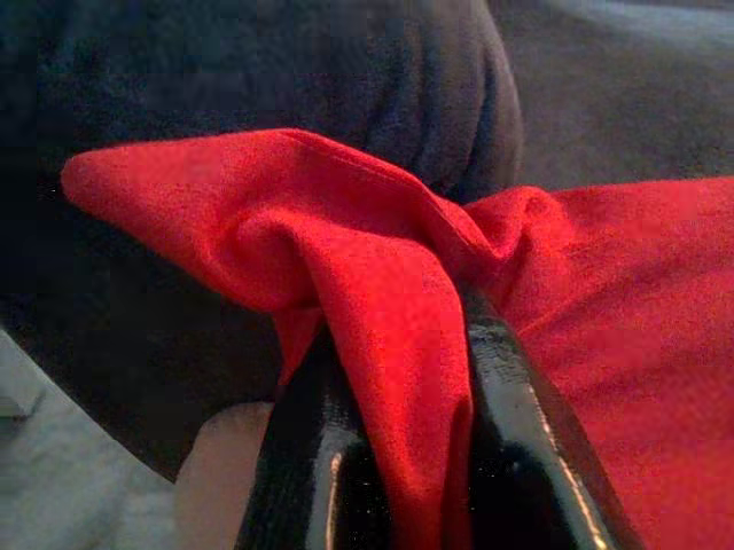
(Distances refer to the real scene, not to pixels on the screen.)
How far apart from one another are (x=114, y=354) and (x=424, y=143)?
207 millimetres

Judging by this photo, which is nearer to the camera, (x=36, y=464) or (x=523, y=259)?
(x=523, y=259)

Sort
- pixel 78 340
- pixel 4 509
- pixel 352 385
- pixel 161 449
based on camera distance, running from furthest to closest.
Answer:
pixel 4 509 > pixel 161 449 > pixel 78 340 > pixel 352 385

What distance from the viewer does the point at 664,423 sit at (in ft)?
0.266

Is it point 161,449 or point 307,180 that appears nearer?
point 307,180

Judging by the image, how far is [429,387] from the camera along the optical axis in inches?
2.36

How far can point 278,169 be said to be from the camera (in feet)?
0.269

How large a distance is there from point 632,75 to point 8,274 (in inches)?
14.53

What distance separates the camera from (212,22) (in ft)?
0.363

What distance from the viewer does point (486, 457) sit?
55 mm

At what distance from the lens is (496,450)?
5.4 centimetres

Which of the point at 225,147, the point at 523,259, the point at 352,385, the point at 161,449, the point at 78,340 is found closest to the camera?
the point at 352,385

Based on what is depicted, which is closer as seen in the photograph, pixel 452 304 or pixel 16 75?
pixel 452 304

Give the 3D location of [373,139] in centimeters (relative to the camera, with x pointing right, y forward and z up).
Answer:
(0.1, 13.4, 3.9)

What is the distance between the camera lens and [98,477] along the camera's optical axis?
1.833ft

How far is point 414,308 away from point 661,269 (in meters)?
0.067

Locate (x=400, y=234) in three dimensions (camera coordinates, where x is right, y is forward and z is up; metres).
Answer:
(0.006, 0.094, 0.008)

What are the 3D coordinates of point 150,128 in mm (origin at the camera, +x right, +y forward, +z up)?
(-60, 126, 40)

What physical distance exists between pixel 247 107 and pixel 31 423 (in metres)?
0.679

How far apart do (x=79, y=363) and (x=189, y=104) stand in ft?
0.666

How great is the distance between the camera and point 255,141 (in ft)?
0.266

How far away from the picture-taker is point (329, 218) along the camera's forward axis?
87 millimetres
